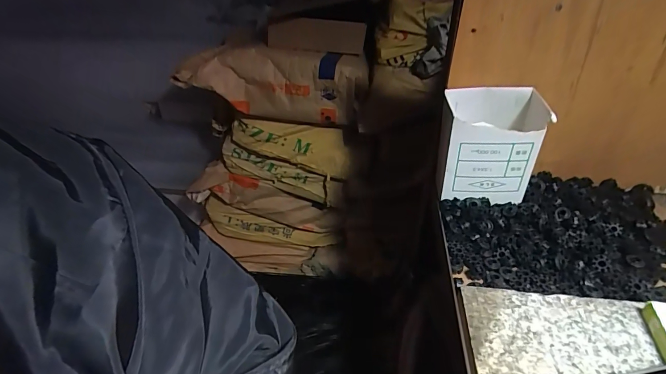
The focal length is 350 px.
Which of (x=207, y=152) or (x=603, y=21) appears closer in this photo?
(x=603, y=21)

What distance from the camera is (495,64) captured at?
483 millimetres

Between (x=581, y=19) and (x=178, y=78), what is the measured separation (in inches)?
35.22

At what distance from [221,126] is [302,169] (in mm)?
345

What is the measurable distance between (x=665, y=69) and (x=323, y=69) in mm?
631

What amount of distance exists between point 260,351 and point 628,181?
0.615 m

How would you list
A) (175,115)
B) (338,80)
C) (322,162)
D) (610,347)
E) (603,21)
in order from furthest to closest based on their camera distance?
(175,115), (322,162), (338,80), (603,21), (610,347)

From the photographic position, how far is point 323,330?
3.727ft

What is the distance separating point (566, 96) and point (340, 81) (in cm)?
54.5

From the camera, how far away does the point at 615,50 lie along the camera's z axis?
44.4cm

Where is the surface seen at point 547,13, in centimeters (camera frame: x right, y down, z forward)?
(26.2, -21.2, 43.1)

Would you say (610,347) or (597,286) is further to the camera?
(597,286)

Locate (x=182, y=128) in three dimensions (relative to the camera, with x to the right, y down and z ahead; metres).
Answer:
(-0.680, -0.266, 1.596)

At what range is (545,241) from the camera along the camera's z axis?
44.3 cm

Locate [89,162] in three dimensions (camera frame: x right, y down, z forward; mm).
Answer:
(-123, -12, 178)

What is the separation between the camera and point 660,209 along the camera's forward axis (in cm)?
53.7

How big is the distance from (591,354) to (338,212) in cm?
91.0

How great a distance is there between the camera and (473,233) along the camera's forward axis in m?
0.469

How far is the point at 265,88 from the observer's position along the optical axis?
0.932 metres

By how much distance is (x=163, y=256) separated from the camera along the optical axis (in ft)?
0.701

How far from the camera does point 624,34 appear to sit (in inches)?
16.98

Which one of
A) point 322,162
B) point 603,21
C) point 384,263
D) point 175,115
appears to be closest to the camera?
point 603,21
